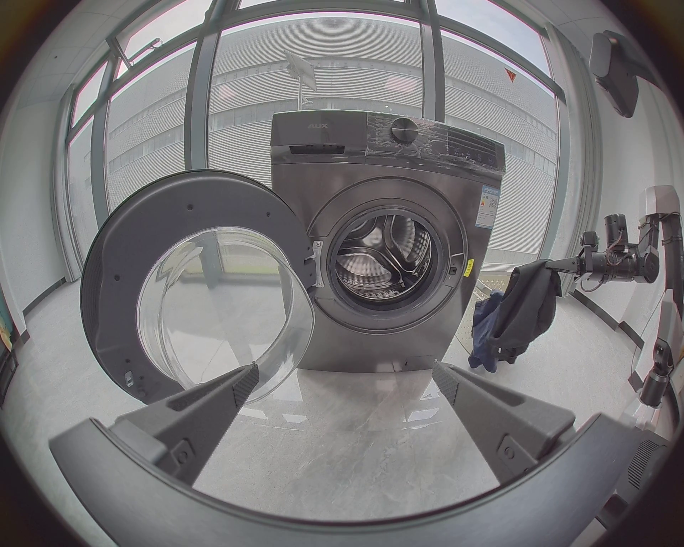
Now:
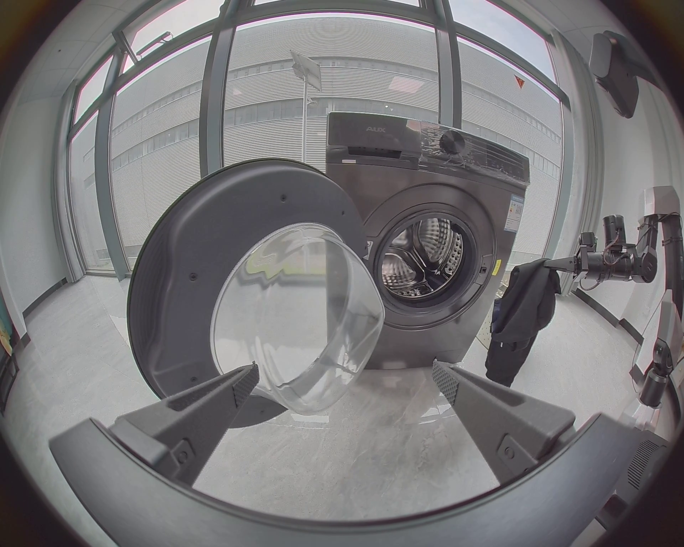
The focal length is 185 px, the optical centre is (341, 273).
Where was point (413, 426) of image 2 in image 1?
[376, 434]
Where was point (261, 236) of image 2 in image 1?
[172, 242]
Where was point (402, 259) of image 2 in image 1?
[375, 259]
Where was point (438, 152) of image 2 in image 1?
[386, 143]
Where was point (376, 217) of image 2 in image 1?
[324, 216]
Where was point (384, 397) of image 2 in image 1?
[349, 401]
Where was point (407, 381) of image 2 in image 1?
[376, 386]
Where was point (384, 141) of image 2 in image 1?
[327, 137]
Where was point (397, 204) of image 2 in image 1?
[346, 202]
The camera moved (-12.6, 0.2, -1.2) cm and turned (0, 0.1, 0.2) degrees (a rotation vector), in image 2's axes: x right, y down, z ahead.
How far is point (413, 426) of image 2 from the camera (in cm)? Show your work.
Same point in image 1: (376, 434)
Lens distortion: too large to triangulate
Depth by eye ≈ 47.9 cm
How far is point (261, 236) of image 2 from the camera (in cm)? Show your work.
Same point in image 1: (172, 242)
Lens distortion: too large to triangulate
Depth by eye ≈ 19.4 cm
